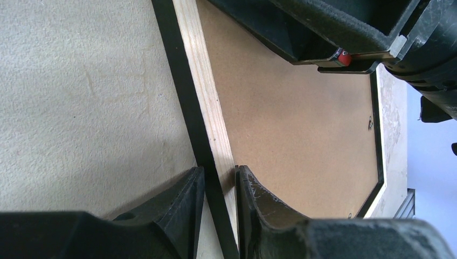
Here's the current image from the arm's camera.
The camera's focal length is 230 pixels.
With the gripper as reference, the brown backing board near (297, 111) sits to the right.
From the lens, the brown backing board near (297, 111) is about 22.8 cm away.
